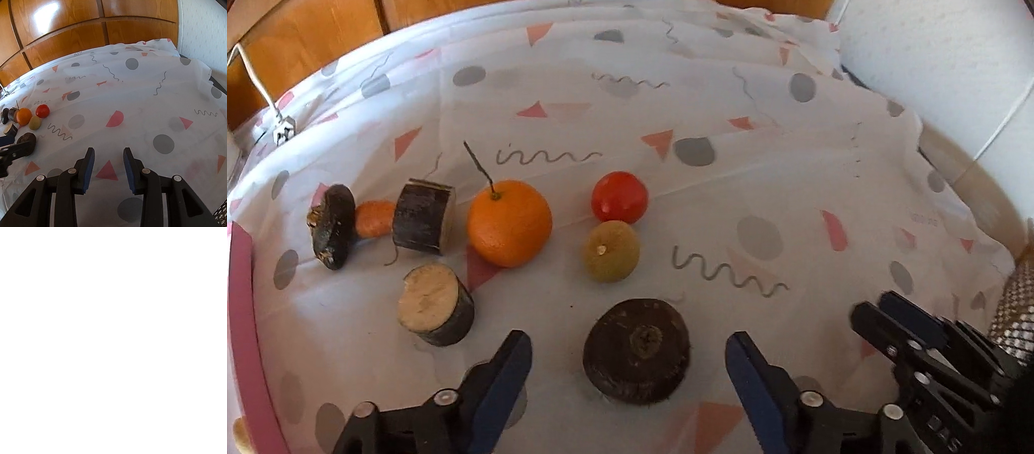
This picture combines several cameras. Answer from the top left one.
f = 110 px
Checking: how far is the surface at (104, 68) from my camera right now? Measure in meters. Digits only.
0.262
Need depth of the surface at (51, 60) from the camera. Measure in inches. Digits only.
15.2
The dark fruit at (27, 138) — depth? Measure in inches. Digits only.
5.2
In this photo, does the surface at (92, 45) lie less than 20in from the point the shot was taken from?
yes
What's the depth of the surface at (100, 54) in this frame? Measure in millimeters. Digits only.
313
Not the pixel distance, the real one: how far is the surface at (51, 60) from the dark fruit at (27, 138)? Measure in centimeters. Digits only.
40.4
